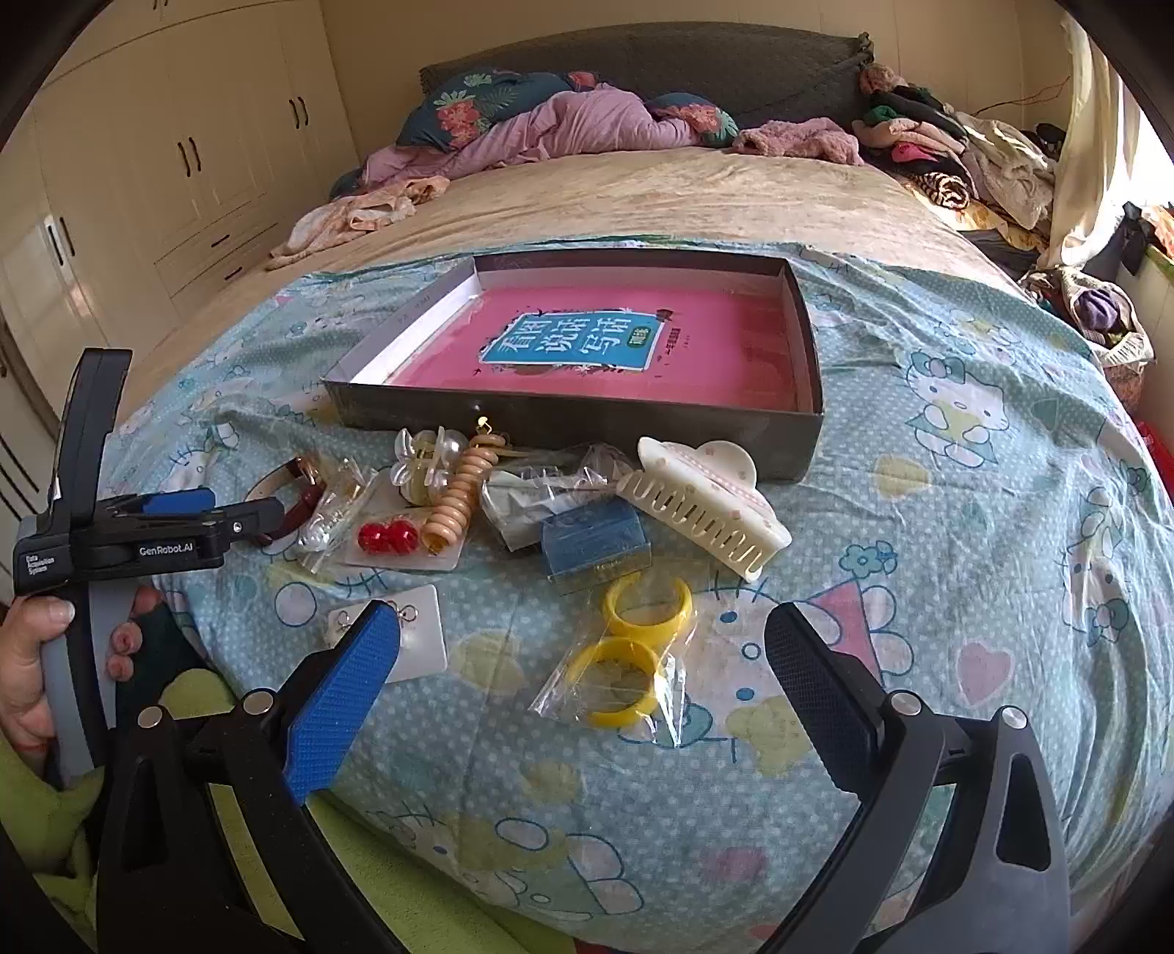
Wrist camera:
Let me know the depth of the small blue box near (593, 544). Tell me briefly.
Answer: 18.1cm from the camera.
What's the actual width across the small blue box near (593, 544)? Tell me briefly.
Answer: Close to 4.0cm.
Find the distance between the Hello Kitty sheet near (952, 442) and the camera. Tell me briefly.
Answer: Maybe 20.0cm.
